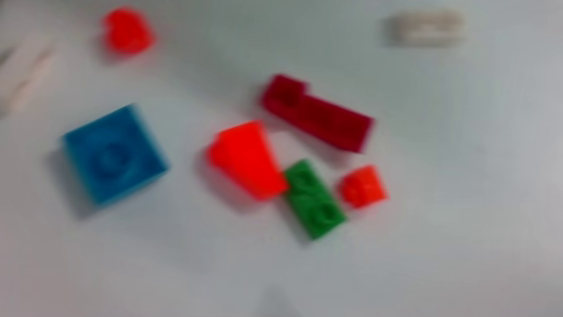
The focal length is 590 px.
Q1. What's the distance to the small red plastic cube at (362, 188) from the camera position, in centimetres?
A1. 25.3 cm from the camera.

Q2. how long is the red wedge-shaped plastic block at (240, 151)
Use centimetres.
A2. 3.1 cm, roughly.

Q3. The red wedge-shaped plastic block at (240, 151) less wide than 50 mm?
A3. Yes

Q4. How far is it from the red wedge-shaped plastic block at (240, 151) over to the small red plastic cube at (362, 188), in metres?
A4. I get 0.054 m.

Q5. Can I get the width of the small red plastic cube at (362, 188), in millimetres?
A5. It measures about 18 mm.

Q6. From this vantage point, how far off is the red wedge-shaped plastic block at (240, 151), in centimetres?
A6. 24.6 cm, roughly.

